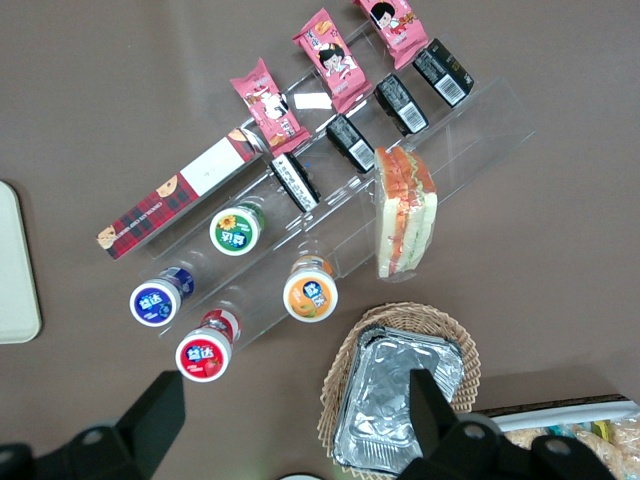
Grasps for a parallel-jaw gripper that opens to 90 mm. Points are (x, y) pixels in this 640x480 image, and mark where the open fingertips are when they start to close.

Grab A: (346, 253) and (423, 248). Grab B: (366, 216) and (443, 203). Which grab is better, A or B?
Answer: B

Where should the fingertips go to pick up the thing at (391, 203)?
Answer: [[364, 224], [448, 216]]

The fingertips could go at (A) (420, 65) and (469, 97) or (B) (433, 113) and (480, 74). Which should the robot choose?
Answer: B

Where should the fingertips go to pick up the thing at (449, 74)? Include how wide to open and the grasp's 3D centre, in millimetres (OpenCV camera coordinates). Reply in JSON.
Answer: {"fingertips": [[422, 98], [462, 57]], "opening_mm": 68, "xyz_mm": [144, -199, 468]}

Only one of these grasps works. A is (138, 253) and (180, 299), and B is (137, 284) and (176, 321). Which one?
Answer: B

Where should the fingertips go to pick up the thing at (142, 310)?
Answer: [[141, 274], [182, 320]]

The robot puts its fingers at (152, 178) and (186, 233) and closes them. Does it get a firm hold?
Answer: Yes

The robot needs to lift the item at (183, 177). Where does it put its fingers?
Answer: [[168, 176], [198, 214]]

